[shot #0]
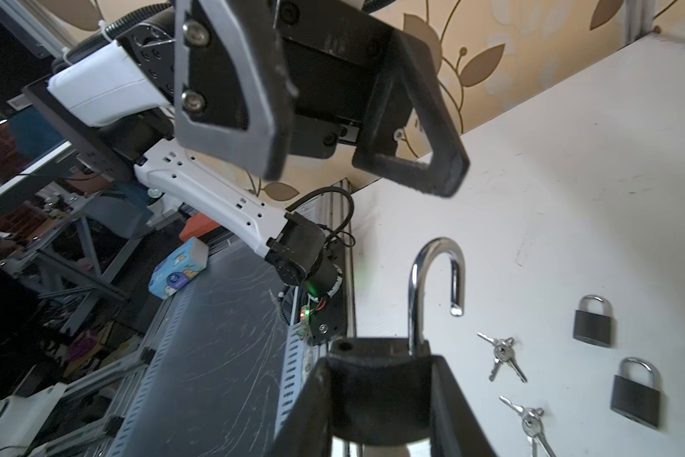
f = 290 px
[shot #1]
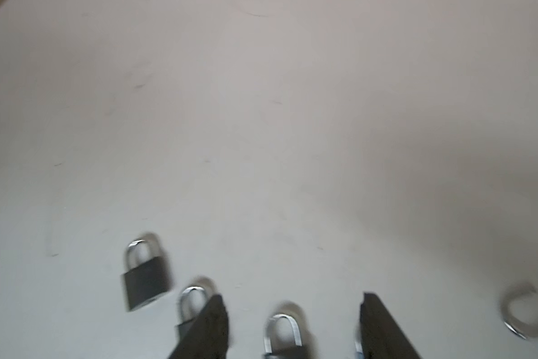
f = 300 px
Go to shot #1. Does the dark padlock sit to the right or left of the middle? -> left
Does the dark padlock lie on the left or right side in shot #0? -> right
